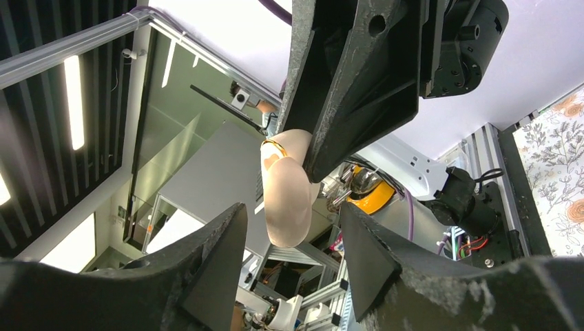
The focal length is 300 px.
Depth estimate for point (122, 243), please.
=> Its depth is about 4.736 m.
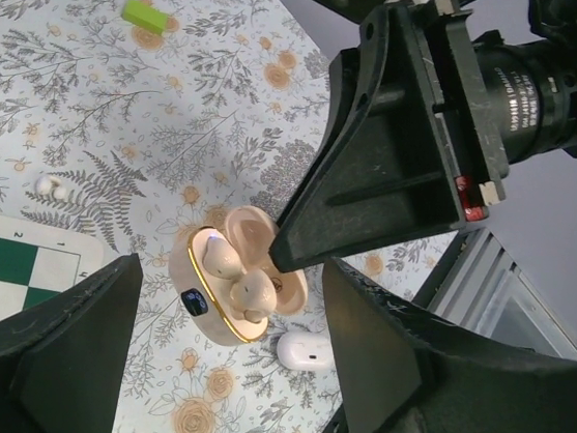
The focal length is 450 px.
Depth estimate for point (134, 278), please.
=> Its depth is about 0.136 m.
